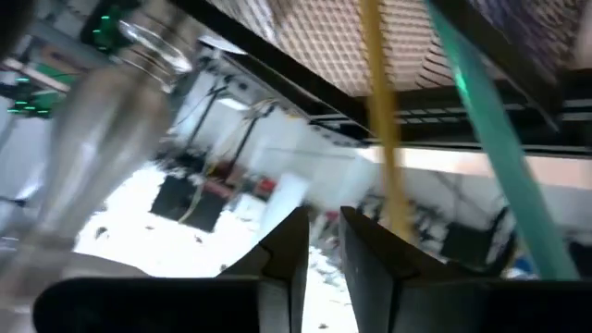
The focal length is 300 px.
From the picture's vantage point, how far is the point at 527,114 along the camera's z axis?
0.655ft

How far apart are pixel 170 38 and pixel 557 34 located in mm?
213

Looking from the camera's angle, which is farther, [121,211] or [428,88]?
[121,211]

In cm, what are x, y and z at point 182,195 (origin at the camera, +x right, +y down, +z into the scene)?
(-105.2, 23.6, 272.3)

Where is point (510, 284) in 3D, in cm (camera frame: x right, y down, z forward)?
(2.5, 1.4, 3.5)

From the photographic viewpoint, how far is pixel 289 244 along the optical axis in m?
0.07

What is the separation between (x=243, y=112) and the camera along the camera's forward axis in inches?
129.29

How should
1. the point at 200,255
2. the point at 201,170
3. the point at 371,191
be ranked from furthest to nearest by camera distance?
1. the point at 371,191
2. the point at 200,255
3. the point at 201,170

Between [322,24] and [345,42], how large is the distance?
0.02 meters

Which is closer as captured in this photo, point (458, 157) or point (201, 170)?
point (458, 157)

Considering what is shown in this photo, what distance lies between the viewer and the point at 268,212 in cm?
362.9

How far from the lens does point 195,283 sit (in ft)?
0.12

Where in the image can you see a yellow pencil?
(378,103)

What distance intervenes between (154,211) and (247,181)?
3.684ft

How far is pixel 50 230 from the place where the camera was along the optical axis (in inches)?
6.39

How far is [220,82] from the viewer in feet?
9.95

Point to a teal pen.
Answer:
(490,149)

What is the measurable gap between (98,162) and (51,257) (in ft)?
0.19

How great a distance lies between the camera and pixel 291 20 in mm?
235
